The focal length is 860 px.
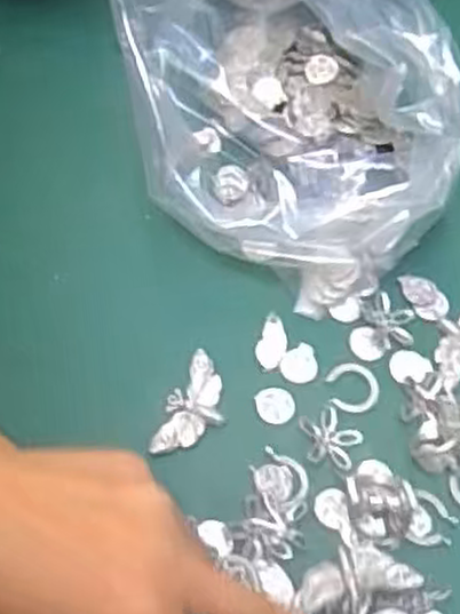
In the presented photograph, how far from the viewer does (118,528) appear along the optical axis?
0.875 ft

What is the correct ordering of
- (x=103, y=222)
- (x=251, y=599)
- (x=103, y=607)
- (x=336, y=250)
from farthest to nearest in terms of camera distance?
(x=103, y=222)
(x=336, y=250)
(x=251, y=599)
(x=103, y=607)

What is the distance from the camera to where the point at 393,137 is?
38.8cm

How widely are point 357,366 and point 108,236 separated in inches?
4.91

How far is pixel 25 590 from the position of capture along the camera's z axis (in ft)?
0.832

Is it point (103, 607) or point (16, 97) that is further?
point (16, 97)

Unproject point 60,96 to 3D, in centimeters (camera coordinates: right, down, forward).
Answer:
(-8.5, -10.6, 42.1)

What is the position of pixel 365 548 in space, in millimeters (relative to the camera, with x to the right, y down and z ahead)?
(51, 92, 338)

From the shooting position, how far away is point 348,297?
1.244 ft

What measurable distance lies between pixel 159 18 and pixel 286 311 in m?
0.138

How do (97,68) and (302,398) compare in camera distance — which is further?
(97,68)

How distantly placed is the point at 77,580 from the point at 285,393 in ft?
0.448

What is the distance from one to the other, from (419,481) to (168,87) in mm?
197

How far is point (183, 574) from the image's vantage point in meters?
0.266

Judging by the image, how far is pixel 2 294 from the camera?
1.221 ft

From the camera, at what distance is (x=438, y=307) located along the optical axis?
0.384 metres

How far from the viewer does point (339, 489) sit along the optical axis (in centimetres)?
34.7

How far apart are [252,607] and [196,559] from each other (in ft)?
0.080

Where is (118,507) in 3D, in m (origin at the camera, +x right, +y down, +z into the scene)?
(-0.036, 0.063, 0.272)

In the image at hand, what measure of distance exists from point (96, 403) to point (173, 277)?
0.067m

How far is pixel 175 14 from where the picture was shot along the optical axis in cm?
36.8

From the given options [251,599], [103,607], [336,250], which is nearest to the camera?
[103,607]

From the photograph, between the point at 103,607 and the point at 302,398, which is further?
the point at 302,398
